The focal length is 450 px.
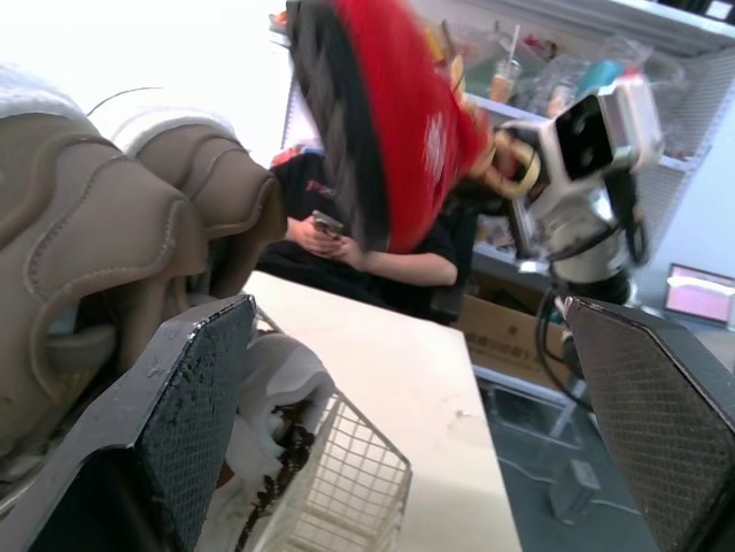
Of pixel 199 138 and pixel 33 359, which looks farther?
pixel 199 138

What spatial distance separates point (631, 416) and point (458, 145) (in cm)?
12.1

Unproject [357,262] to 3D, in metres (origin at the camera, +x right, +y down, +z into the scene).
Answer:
(-0.031, -0.029, 1.153)

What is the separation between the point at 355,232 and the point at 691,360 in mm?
122

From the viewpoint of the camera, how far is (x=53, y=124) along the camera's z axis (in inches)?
6.08

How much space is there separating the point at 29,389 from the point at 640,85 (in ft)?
0.949

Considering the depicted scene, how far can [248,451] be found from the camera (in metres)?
0.242

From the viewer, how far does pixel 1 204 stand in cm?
13.3

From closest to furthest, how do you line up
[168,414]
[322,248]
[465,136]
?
[168,414] → [465,136] → [322,248]

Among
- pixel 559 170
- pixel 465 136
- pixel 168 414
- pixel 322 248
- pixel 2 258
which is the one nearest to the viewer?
pixel 168 414

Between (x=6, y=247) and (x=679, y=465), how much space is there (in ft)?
0.552

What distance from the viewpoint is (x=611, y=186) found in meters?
0.245

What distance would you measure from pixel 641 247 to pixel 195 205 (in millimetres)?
241

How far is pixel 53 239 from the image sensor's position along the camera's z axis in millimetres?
133

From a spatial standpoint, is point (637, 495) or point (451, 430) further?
point (451, 430)

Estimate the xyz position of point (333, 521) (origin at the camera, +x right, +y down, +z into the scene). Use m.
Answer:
(-0.032, 0.214, 0.389)

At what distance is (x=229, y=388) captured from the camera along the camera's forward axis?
0.284 feet

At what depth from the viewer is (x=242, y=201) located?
0.201m

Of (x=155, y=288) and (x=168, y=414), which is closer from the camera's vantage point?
(x=168, y=414)

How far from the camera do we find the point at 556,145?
0.842 ft

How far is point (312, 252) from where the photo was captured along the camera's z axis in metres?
1.130

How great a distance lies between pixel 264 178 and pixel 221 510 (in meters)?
0.184

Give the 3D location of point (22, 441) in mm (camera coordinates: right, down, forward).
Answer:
(-123, 59, 158)
